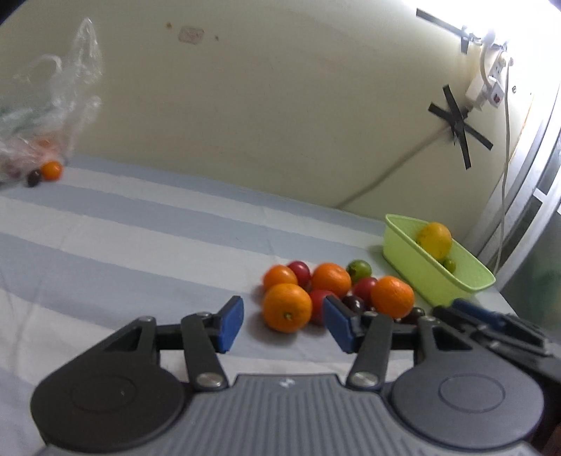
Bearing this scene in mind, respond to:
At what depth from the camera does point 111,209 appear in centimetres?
23.8

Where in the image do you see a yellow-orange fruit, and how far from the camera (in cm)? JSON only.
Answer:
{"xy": [434, 239], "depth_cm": 36.9}

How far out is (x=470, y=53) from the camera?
12.12 inches

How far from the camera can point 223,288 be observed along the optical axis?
0.688 ft

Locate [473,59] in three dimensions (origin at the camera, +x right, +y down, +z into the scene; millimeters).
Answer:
(365, -357, 314)

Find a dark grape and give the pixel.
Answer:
(33, 178)

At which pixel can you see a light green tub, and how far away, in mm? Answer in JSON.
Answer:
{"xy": [434, 277], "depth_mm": 275}

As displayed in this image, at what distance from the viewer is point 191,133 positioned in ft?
1.143

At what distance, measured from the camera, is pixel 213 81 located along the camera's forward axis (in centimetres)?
31.0

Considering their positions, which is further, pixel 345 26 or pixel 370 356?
pixel 345 26

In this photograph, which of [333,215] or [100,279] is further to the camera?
[333,215]

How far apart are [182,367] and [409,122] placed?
0.475m

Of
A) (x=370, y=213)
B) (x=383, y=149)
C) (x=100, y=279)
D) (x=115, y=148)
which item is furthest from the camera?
(x=370, y=213)

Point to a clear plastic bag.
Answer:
(42, 116)

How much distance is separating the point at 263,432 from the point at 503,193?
53.9 centimetres

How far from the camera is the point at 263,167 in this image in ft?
1.327

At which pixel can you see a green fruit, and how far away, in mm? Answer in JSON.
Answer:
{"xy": [359, 269], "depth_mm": 262}

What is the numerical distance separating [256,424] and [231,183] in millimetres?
394

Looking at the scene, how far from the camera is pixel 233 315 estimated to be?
0.394 ft

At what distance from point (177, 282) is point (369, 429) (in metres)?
0.187

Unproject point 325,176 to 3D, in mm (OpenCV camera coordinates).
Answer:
(66, -110, 434)

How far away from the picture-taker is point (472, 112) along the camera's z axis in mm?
386
